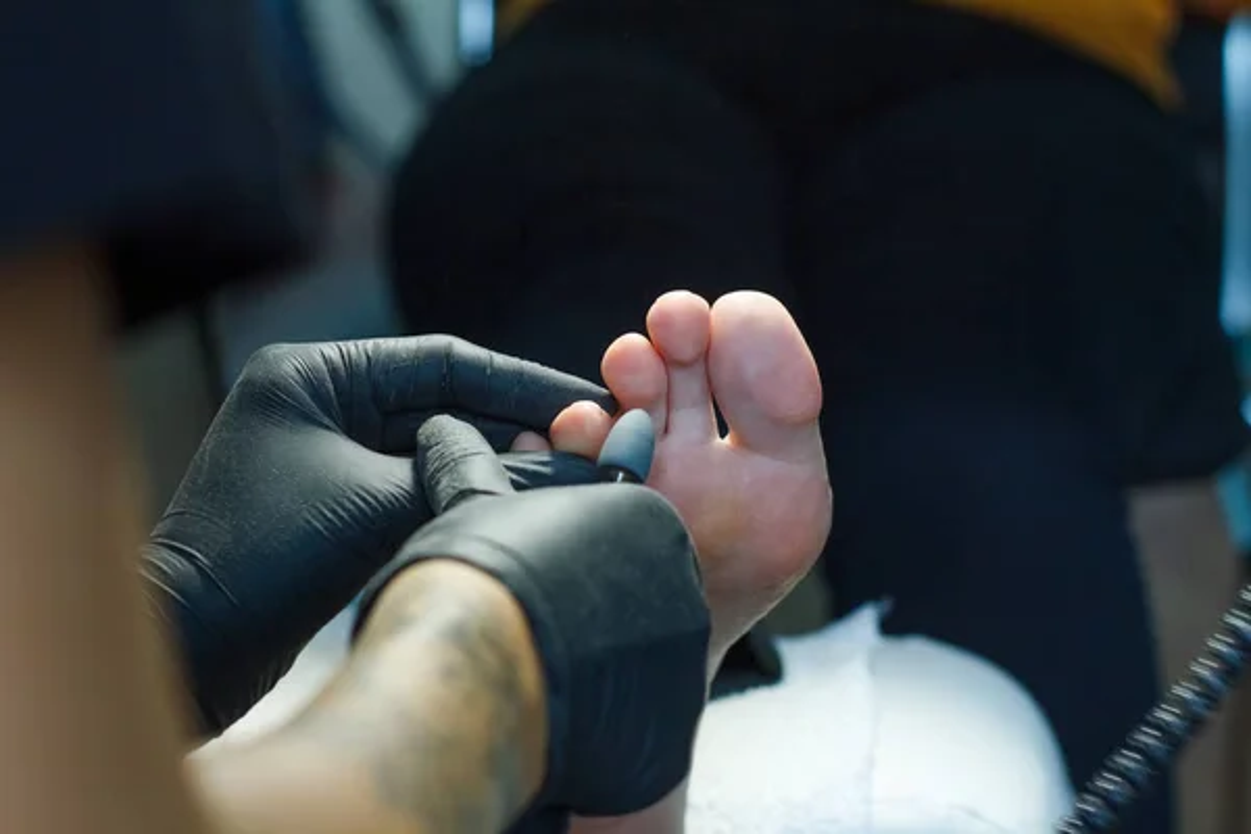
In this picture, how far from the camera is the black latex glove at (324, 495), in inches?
roughly 29.4 in

